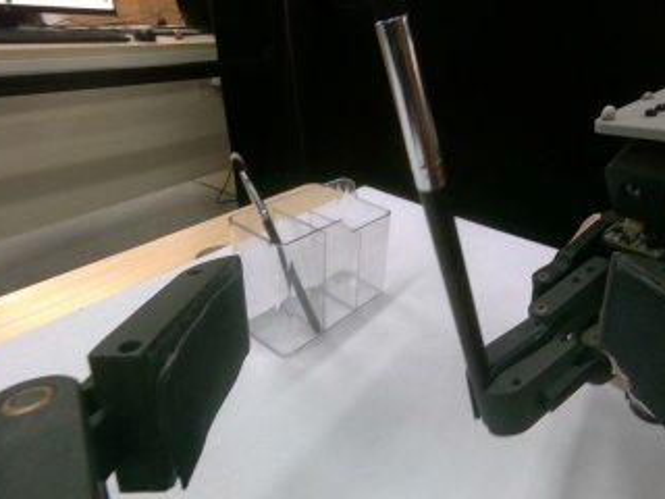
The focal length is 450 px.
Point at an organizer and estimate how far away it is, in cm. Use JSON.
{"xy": [333, 227], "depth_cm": 33.6}
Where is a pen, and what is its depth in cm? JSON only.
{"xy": [256, 200], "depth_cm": 33.8}
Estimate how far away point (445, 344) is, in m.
0.378
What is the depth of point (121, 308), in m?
0.384
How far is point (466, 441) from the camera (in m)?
0.296
